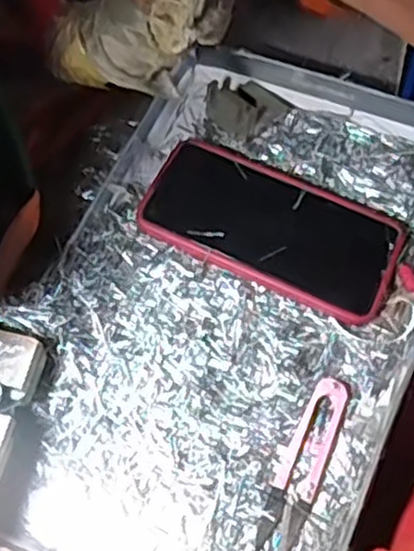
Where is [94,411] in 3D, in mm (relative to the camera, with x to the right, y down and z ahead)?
(-64, 77, 416)

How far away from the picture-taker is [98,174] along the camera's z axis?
1.664 ft

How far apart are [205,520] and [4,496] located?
110 millimetres

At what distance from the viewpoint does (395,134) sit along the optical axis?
0.511 metres

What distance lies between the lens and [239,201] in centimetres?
46.9

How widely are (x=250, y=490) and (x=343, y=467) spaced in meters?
0.054

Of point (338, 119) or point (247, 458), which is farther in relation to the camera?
point (338, 119)

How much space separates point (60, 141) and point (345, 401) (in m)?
0.258

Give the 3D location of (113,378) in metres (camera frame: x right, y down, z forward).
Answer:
(-0.054, 0.059, 0.419)

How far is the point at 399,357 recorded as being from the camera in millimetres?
438

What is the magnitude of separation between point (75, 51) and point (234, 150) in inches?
6.01

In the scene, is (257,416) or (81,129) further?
(81,129)

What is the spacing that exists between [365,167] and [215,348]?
6.78 inches

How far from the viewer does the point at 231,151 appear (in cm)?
49.2

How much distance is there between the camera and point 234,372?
43.1 cm

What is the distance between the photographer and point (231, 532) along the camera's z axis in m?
0.396

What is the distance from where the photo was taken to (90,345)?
41.9 cm

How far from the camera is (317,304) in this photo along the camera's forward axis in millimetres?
444

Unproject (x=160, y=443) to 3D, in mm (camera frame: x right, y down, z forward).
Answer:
(-26, 95, 414)

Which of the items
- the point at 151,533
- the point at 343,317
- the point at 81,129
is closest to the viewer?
the point at 151,533

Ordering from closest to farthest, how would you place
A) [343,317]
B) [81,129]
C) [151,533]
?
[151,533], [343,317], [81,129]

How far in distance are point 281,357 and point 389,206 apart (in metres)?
0.133
